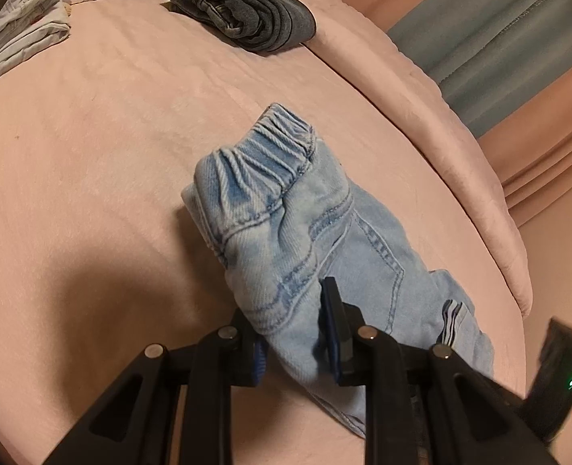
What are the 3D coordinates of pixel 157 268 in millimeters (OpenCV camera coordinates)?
(-74, 21, 129)

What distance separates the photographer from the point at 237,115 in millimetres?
208

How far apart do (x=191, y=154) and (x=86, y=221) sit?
0.295 feet

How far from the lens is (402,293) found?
17.9 cm

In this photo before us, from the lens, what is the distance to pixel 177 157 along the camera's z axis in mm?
161

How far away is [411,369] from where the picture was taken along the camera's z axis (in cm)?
6.6

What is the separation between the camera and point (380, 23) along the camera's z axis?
75.2cm

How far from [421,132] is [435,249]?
25.1 centimetres

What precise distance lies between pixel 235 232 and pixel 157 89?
0.18 metres

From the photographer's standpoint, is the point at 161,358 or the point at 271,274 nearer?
the point at 161,358

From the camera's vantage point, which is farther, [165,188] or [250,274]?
[165,188]

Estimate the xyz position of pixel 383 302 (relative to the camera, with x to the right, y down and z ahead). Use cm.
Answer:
(7.0, 5.2, 16.7)

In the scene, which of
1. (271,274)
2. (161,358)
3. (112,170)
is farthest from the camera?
(112,170)

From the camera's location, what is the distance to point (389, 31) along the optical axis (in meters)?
0.77

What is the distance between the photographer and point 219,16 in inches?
8.91

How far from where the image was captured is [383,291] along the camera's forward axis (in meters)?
0.17

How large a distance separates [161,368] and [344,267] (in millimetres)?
122
